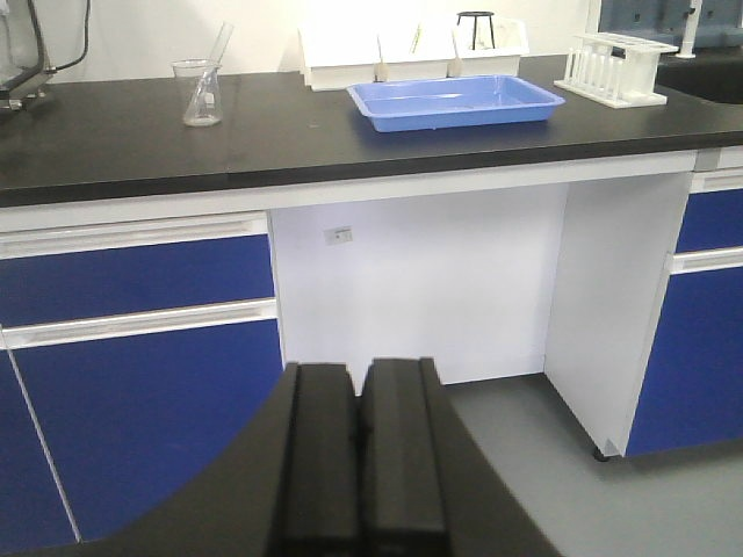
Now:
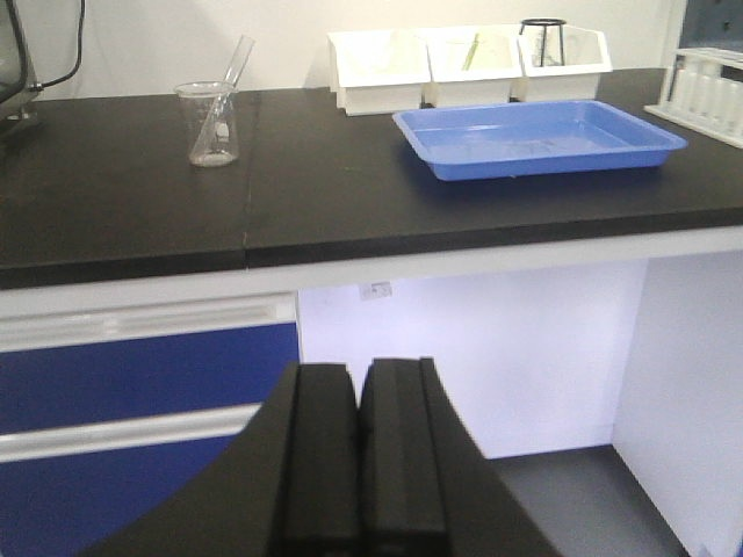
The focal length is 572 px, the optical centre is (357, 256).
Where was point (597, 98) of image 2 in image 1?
[517, 75]
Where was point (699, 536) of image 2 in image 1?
[609, 435]
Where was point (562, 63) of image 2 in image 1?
[492, 47]
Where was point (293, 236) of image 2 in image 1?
[263, 165]
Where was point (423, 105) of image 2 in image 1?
[375, 81]
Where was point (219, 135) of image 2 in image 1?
[207, 102]
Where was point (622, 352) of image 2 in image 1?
[549, 291]
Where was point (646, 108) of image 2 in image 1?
[555, 82]
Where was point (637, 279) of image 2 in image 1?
[557, 227]
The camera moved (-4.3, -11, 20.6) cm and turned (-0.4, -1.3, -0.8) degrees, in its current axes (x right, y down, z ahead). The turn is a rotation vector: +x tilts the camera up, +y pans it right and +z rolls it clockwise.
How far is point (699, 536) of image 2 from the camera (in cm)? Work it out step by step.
Match in image 1: (609, 435)
Lens distortion: small
With the camera's turn undone = (609, 435) rotated by (0.4, 1.3, 0.8) degrees = (622, 436)
Disparity in y = 436 − 536 = -100 px
Pixels from centre = 436 − 256 = 180 px
Depth = (focal length × move down − pixels from centre × move ahead) / disparity = (572 × (-11) − 180 × 20.6) / (-100) = (-6292 − 3708) / (-100) = -10000 / (-100) = 100.0 cm
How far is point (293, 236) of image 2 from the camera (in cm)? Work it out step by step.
Match in image 1: (263, 165)
Lens distortion: small
With the camera's turn undone = (263, 165) rotated by (0.4, 1.3, 0.8) degrees = (277, 160)
Disparity in y = 160 − 236 = -76 px
Pixels from centre = 160 − 256 = -96 px
Depth = (focal length × move down − pixels from centre × move ahead) / disparity = (572 × (-11) − (-96) × 20.6) / (-76) = (-6292 − (-1977.6)) / (-76) = -4314.4 / (-76) = 56.8 cm
